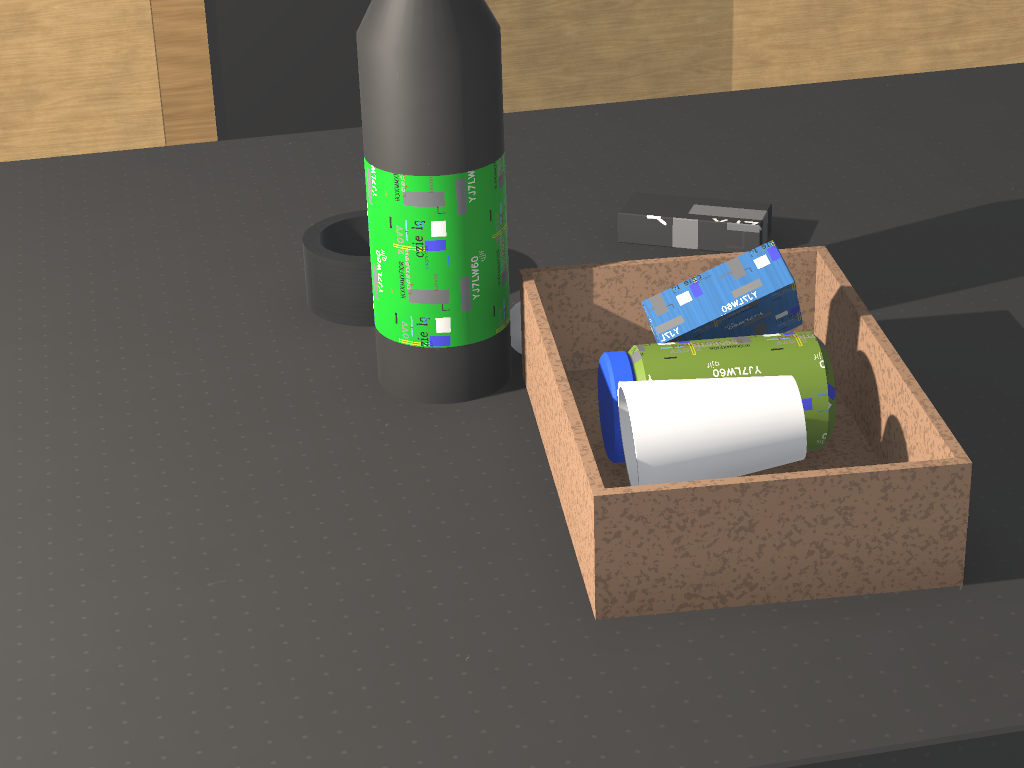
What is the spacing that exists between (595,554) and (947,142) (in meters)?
0.784

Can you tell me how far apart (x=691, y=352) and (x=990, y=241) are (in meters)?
0.420

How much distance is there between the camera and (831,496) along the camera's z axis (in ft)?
3.576

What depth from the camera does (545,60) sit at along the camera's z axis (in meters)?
3.805

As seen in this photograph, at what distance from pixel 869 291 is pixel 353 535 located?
0.470 metres

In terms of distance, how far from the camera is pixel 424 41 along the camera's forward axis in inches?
48.59

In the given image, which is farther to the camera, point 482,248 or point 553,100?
point 553,100

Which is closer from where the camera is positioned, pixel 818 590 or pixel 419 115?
pixel 818 590

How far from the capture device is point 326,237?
58.58 inches

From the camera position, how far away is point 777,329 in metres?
1.291

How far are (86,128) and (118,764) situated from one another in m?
2.807

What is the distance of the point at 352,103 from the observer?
2881mm

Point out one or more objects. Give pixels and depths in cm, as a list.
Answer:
- box (729, 300): 123.8 cm

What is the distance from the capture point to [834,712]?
1.024 m

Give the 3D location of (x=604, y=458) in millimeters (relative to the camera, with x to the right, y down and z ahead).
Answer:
(56, 45, 1259)

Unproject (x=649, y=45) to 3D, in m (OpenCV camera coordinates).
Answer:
(0.252, -0.621, 3.835)

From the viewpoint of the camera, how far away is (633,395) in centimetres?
115.3

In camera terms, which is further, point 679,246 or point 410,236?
point 679,246
